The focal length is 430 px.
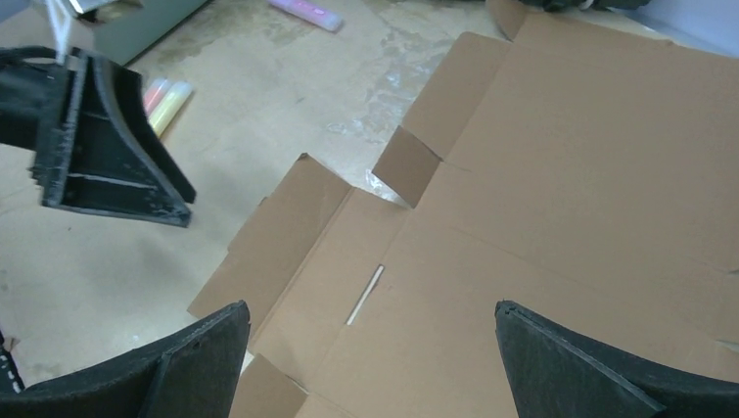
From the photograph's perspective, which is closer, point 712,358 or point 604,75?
point 712,358

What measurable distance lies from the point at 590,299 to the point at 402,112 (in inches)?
10.16

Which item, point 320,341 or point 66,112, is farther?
point 320,341

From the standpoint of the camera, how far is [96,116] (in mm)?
271

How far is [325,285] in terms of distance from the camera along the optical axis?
378 millimetres

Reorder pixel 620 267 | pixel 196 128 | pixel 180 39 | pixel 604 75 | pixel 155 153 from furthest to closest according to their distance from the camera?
pixel 180 39 → pixel 196 128 → pixel 604 75 → pixel 155 153 → pixel 620 267

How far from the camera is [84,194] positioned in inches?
11.07

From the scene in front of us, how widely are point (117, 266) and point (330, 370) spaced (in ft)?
0.79

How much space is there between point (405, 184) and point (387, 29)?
0.23 metres

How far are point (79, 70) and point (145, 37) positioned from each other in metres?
0.34

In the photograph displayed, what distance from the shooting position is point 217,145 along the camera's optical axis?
47.3 centimetres

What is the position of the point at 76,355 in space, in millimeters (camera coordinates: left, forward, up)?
(264, 380, -132)

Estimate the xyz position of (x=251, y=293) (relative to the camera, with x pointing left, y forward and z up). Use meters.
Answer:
(0.106, 0.380, -0.075)

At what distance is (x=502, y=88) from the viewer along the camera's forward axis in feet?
1.49

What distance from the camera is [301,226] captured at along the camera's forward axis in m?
0.41

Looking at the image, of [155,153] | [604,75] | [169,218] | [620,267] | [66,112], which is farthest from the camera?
[604,75]

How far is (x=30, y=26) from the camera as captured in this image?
2.074ft

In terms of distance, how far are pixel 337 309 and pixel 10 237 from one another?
1.218 feet

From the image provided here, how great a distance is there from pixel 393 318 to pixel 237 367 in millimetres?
234

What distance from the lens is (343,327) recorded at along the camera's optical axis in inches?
14.07

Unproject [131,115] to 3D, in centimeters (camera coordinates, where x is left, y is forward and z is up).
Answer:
(20.0, 36.2, 7.9)

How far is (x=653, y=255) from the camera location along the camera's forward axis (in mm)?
348

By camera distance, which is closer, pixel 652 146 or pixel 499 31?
pixel 652 146
